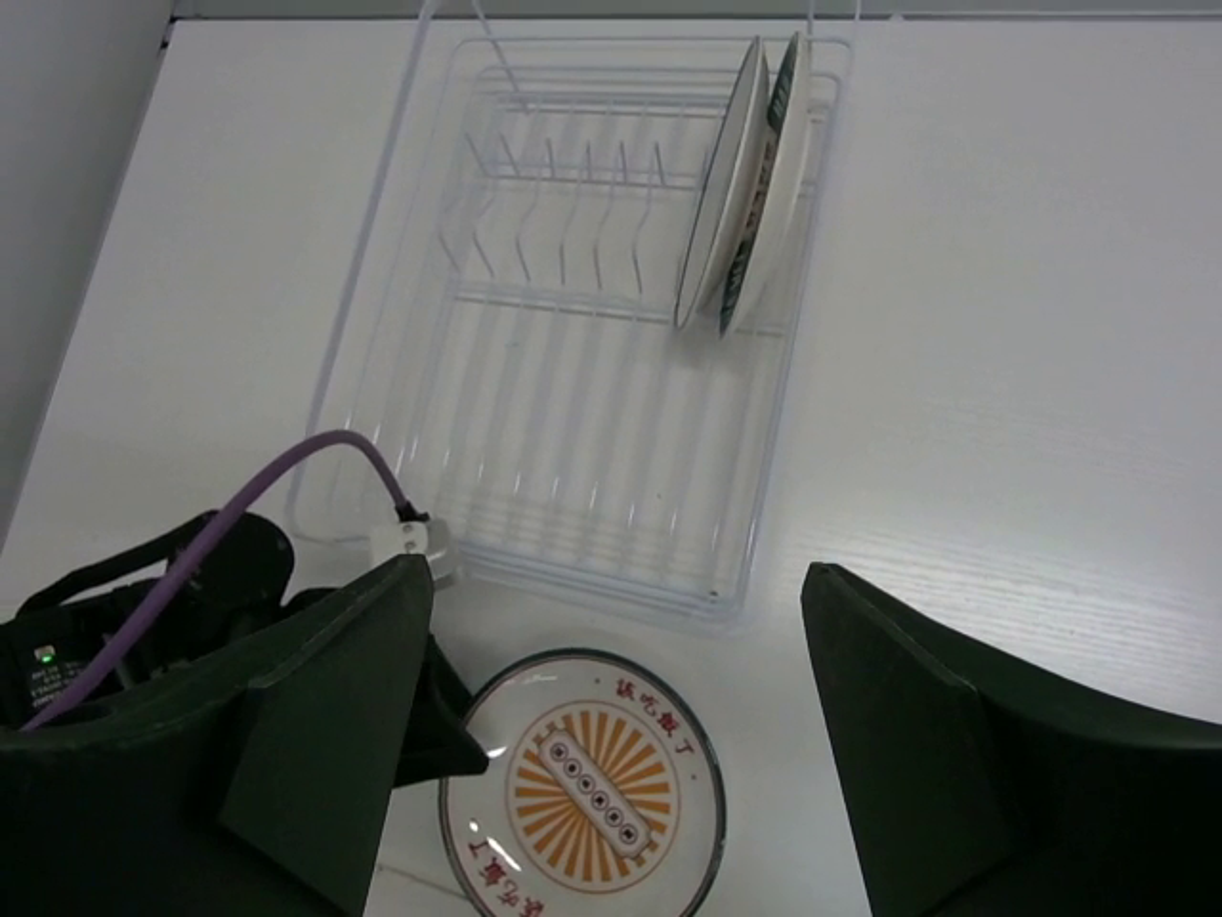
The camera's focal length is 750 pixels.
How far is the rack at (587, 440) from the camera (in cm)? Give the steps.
True size ≈ 45.5 cm
Edges: (514, 583), (620, 39)
Apparent size = sqrt((620 - 514)^2 + (583 - 39)^2) = 554 px
Depth = focal length * true size / apparent size = 750 * 45.5 / 554 = 61.6 cm
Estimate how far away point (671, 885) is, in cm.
48.6
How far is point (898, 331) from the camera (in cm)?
51.9
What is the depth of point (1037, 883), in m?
0.067
